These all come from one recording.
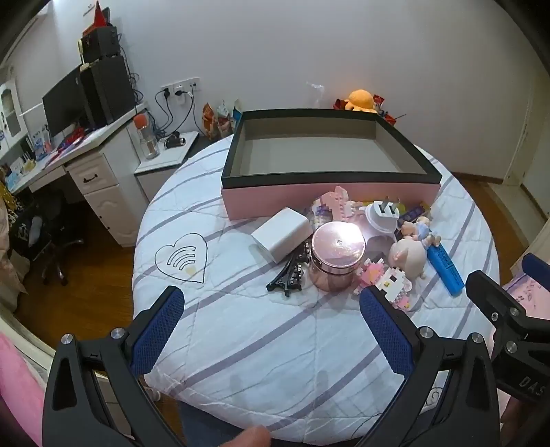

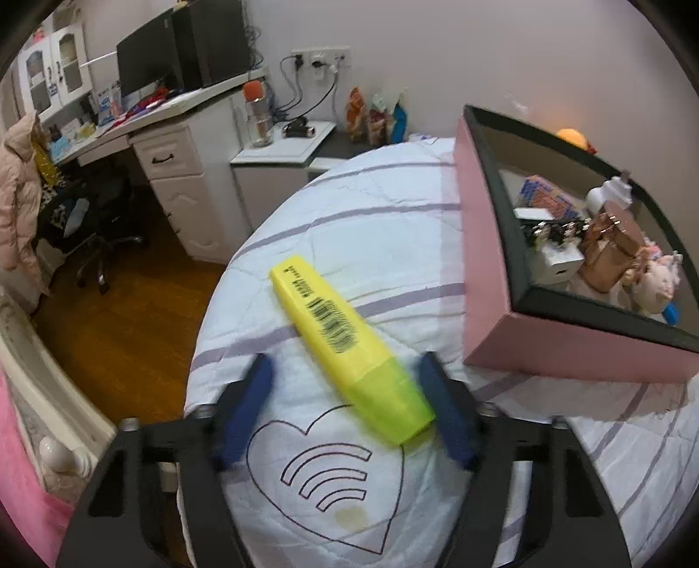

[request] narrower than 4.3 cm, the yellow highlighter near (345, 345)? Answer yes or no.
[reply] Yes.
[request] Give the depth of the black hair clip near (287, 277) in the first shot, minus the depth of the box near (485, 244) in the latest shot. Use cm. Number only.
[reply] 7.0
